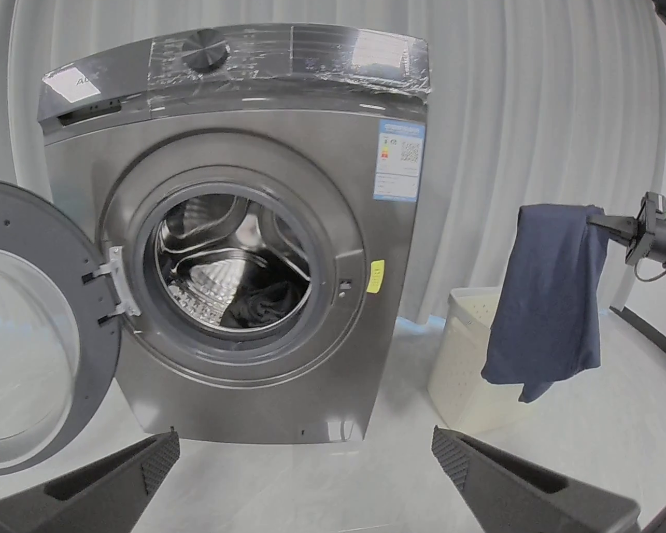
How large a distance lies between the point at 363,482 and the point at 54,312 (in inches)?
27.81

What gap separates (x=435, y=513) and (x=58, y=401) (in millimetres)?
757

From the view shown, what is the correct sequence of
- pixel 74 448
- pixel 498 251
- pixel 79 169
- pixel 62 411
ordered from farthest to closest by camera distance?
pixel 498 251 → pixel 74 448 → pixel 79 169 → pixel 62 411

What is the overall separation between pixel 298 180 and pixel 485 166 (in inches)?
36.12

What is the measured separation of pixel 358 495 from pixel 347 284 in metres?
0.49

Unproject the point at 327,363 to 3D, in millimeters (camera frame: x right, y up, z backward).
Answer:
(-8, -182, -489)

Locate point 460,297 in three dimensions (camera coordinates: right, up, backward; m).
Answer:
(0.366, -0.083, -0.740)

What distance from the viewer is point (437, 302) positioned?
1.19 m

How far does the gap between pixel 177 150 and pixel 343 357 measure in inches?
17.35

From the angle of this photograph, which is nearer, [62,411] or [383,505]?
[62,411]

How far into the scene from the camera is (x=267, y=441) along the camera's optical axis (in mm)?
567

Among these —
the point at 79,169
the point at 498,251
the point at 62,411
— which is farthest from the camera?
the point at 498,251

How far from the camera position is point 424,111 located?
348 millimetres

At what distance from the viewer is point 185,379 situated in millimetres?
464

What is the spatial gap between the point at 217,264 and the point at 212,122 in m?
0.46

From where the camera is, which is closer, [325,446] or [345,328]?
[345,328]

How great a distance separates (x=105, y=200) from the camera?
326 millimetres

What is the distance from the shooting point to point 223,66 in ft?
0.93

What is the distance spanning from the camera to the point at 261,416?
20.75 inches

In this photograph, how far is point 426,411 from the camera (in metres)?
0.74

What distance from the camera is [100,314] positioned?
329mm

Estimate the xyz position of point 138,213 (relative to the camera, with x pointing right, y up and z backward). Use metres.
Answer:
(-0.294, 0.089, -0.350)

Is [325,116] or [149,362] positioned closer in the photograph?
[325,116]
